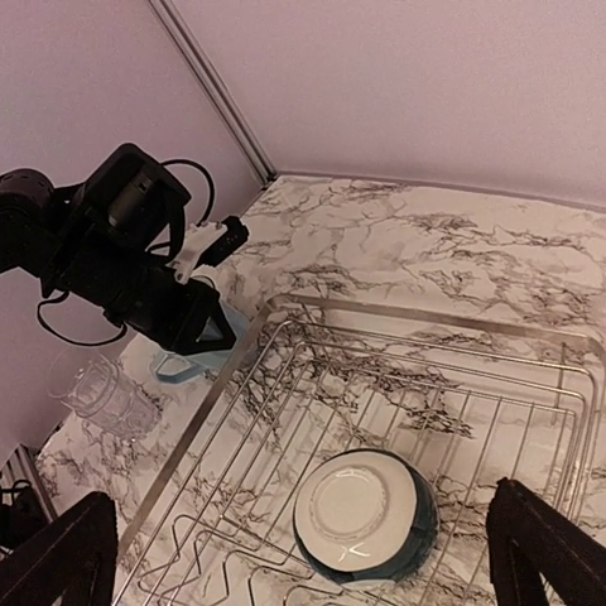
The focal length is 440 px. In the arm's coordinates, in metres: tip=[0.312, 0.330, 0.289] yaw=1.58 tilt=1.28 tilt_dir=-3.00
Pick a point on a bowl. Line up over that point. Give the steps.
Bowl: pixel (365, 511)
Spot straight below the gripper: (449, 596)
Error right in the image ≈ -0.037 m
Error up in the image ≈ 0.060 m
Image right, in the arm's axes = (cos(yaw), sin(yaw)) = (cos(1.58), sin(1.58)) = (-0.009, 1.000)
Image up, in the arm's axes = (-sin(yaw), cos(yaw)) = (-1.000, -0.009)
Move = error right × image right + error up × image up = -0.037 × (-0.009, 1.000) + 0.060 × (-1.000, -0.009) = (-0.060, -0.038) m
Target = tip + move = (0.312, 0.330) + (-0.060, -0.038) = (0.252, 0.292) m
Distance to move = √((-0.060)² + (-0.038)²) = 0.071 m
Lined up to begin with (within 0.02 m)? 0.071 ≥ 0.02, so no
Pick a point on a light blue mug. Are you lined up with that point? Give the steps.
Light blue mug: pixel (236, 318)
Spot straight below the gripper: (449, 596)
Error right in the image ≈ -0.160 m
Error up in the image ≈ 0.294 m
Image right, in the arm's axes = (cos(yaw), sin(yaw)) = (cos(1.58), sin(1.58)) = (-0.009, 1.000)
Image up, in the arm's axes = (-sin(yaw), cos(yaw)) = (-1.000, -0.009)
Move = error right × image right + error up × image up = -0.160 × (-0.009, 1.000) + 0.294 × (-1.000, -0.009) = (-0.293, -0.163) m
Target = tip + move = (0.312, 0.330) + (-0.293, -0.163) = (0.019, 0.167) m
Distance to move = √((-0.293)² + (-0.163)²) = 0.335 m
Lined up (within 0.02 m)? 0.335 ≥ 0.02, so no
